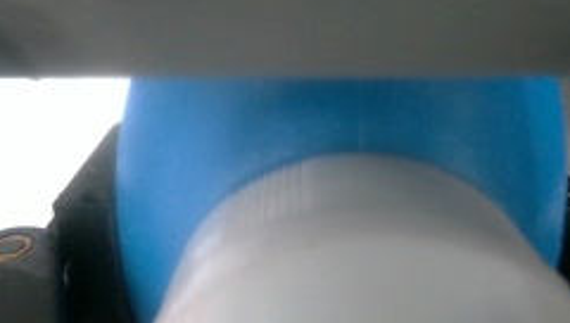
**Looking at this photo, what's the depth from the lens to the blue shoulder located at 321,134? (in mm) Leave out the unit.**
75

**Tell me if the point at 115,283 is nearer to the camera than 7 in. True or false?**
True.

